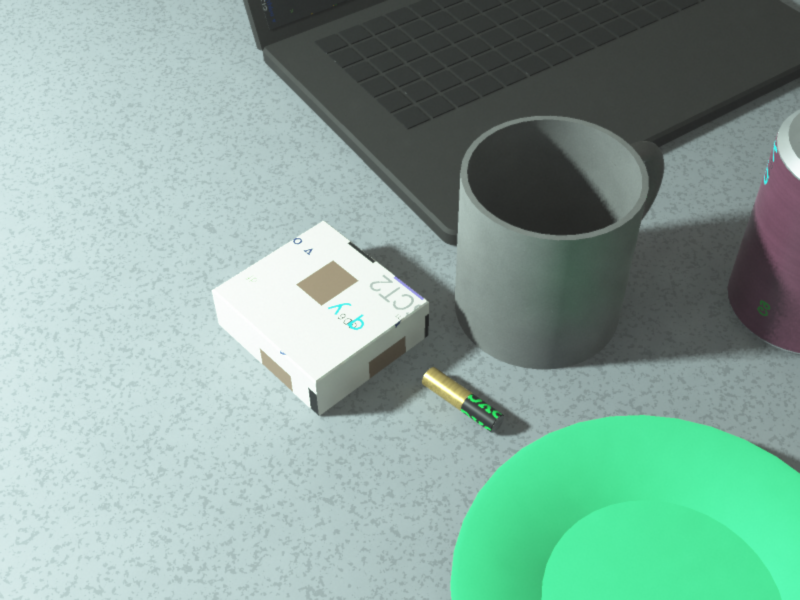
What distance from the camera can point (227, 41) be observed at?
721 mm

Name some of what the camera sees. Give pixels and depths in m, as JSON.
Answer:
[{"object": "box", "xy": [322, 315], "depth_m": 0.516}, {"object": "battery", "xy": [463, 399], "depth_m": 0.503}]

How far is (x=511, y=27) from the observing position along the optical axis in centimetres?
70.6

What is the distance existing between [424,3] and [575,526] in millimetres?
409

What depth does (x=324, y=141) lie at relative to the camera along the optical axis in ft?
2.126

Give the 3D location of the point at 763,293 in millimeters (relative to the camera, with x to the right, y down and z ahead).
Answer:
(180, -3, 516)

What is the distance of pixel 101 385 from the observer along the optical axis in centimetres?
52.3

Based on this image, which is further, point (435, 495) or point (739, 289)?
point (739, 289)

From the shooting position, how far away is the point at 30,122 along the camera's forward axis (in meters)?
0.663

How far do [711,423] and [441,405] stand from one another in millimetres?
131

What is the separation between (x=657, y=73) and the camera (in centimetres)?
67.2

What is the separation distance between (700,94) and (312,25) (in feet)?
0.853

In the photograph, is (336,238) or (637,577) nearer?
(637,577)

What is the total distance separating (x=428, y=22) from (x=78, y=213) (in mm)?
270

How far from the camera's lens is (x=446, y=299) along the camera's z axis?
559 millimetres

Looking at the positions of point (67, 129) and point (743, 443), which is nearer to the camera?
point (743, 443)

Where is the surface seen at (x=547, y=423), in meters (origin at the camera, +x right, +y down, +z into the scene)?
(0.071, 0.060, 0.505)

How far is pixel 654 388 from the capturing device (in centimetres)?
51.8
